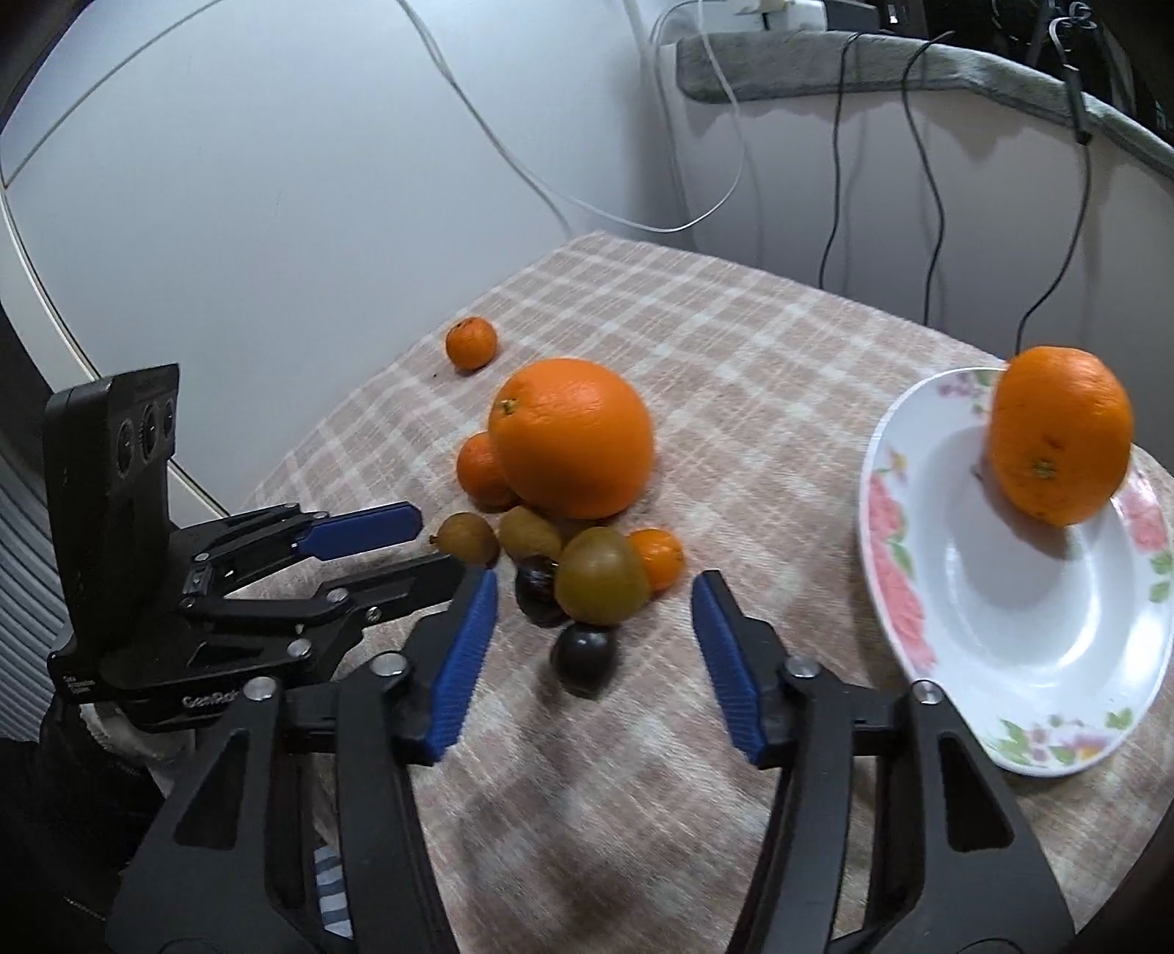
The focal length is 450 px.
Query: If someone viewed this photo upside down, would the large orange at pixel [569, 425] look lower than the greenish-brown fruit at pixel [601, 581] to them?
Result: yes
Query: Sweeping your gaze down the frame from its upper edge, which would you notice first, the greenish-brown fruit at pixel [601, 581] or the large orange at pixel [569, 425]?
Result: the large orange
